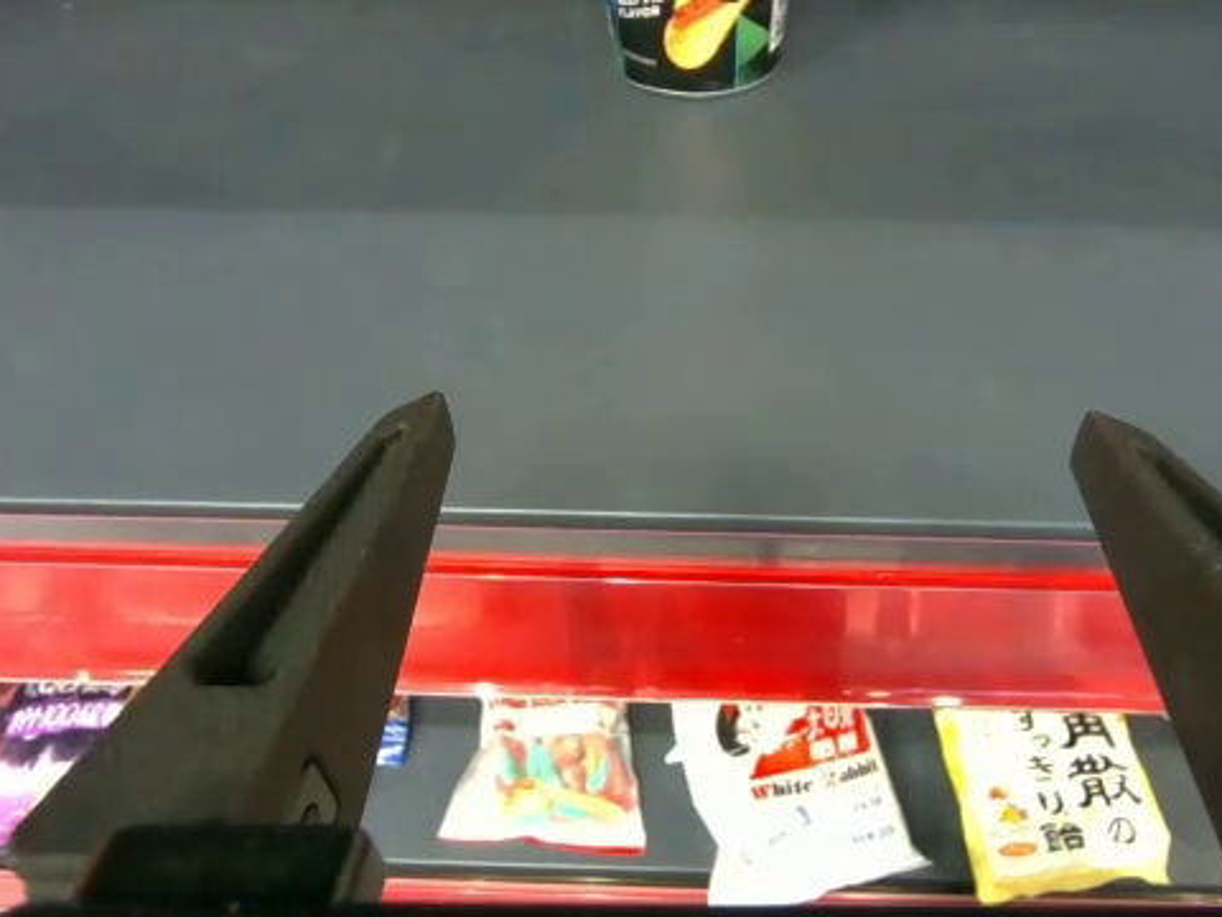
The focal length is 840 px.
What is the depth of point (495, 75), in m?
0.287
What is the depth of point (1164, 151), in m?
0.252
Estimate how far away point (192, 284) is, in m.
0.222
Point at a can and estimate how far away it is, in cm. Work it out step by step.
Location: (698, 47)
Edges: (617, 48), (780, 48)
Apparent size = 780 - 617 = 163 px
True size: about 5.3 cm
Depth = focal length * true size / apparent size = 840 * 5.3 / 163 = 27.3 cm
